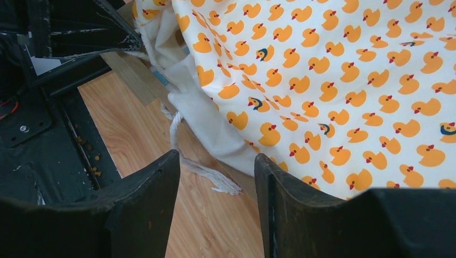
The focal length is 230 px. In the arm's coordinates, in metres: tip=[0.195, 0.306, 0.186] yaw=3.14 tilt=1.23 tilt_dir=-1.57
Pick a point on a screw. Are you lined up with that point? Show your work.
Screw: at (24, 129)
Going straight down, the gripper lands at: (223, 185)
Error right in the picture ≈ -0.289 m
Error up in the picture ≈ 0.079 m
Picture right, in the arm's axes = (cos(yaw), sin(yaw)) = (cos(3.14), sin(3.14)) = (-1.000, 0.002)
Picture up, in the arm's axes = (-sin(yaw), cos(yaw)) = (-0.002, -1.000)
Move = error right · picture right + error up · picture up = -0.289 · (-1.000, 0.002) + 0.079 · (-0.002, -1.000) = (0.289, -0.080) m
New position = tip + move = (0.195, 0.306) + (0.289, -0.080) = (0.484, 0.226) m
Distance to move = √(0.289² + (-0.080)²) = 0.300 m
Lined up (within 0.02 m)? 0.300 ≥ 0.02, so no
